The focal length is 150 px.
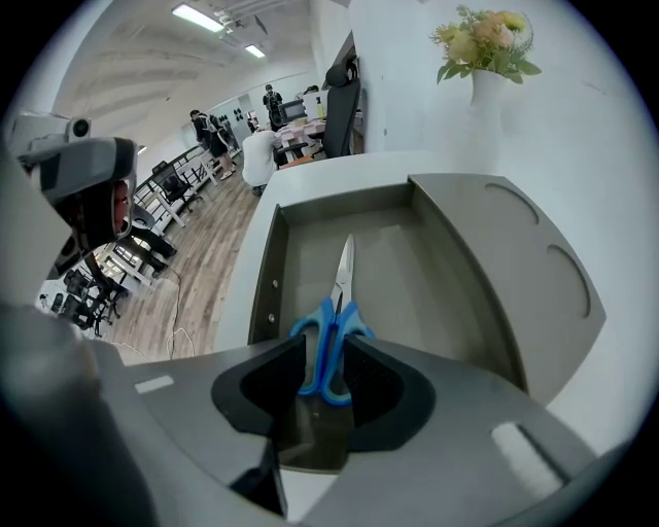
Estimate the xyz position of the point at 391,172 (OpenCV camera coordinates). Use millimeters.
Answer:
(123, -179, 268)

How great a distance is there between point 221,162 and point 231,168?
0.262 metres

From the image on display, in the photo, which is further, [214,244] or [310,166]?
[214,244]

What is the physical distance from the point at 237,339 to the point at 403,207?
0.247 meters

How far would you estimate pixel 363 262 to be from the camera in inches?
6.03

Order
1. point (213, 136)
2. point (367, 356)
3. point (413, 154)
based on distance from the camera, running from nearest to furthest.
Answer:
1. point (367, 356)
2. point (413, 154)
3. point (213, 136)

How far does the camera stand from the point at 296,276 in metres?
0.157

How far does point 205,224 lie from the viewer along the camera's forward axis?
183.4 cm

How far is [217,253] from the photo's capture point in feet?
4.647

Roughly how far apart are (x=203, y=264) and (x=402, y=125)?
1.944 meters

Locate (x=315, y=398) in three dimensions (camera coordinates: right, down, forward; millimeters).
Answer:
(-11, 106, 97)

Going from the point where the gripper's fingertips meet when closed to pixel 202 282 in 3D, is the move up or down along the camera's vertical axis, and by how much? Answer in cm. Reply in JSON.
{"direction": "down", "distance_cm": 13.5}

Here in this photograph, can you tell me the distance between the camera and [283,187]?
30.7 cm

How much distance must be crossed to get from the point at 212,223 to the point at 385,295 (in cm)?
240.6

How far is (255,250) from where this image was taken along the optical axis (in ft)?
0.697

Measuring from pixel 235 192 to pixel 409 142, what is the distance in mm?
2642

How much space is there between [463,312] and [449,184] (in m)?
0.137

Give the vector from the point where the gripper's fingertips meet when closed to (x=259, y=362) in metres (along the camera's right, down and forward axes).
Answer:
(-0.023, -0.010, -0.050)

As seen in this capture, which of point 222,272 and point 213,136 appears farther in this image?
point 213,136

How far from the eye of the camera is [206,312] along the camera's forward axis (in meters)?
1.043

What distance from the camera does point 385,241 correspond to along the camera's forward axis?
6.30 inches

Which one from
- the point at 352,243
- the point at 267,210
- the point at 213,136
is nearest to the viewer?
the point at 352,243

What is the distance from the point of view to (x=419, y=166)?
27.2cm

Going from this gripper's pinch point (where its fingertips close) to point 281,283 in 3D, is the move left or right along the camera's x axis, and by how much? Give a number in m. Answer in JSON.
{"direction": "left", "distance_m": 0.042}

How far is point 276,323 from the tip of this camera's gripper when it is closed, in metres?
0.048

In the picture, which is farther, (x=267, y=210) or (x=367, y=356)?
(x=267, y=210)

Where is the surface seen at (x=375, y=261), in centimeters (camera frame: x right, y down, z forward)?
(4.5, -0.1, 15.0)
